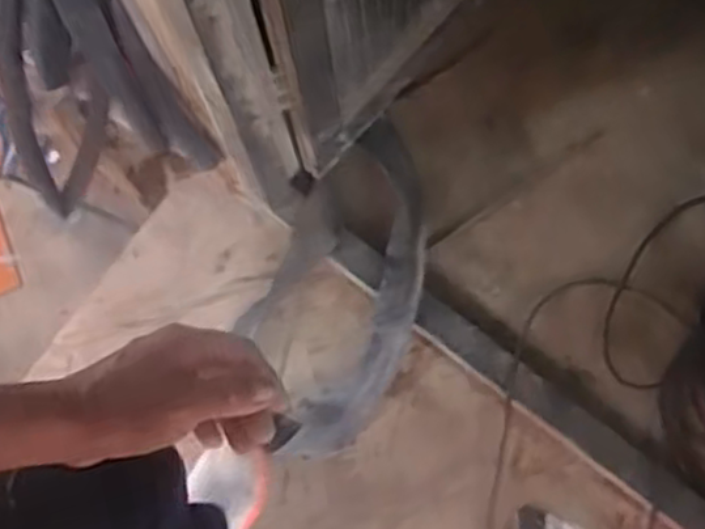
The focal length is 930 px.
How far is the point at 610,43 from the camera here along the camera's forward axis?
1.407 metres

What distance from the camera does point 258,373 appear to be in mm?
580

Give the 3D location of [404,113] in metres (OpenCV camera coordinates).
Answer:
(0.077, -0.222, 1.365)

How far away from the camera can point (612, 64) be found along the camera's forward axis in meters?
1.394

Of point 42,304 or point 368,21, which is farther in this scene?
point 42,304

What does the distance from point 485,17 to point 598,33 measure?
6.85 inches

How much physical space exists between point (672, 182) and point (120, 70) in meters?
0.778

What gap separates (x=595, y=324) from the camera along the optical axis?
1.259 m

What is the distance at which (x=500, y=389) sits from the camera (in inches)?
48.76

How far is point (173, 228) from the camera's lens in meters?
1.373

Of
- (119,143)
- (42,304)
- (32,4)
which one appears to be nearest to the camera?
(32,4)

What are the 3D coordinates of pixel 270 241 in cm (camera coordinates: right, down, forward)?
(-11.7, -3.3, 133.5)

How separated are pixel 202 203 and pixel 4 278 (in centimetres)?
58.4

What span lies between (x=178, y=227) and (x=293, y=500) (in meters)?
0.426

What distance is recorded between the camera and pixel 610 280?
4.207 feet

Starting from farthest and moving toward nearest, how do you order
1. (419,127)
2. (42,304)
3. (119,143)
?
(42,304), (119,143), (419,127)

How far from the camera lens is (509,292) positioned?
1.279m

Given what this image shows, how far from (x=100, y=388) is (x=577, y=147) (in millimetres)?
976

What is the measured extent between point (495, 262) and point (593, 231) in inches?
5.91

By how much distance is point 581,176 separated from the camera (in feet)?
4.372

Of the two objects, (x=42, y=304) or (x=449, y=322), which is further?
(x=42, y=304)

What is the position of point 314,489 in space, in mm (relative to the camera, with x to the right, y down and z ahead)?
(-53, 314, 1305)

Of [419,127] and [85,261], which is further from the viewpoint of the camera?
[85,261]
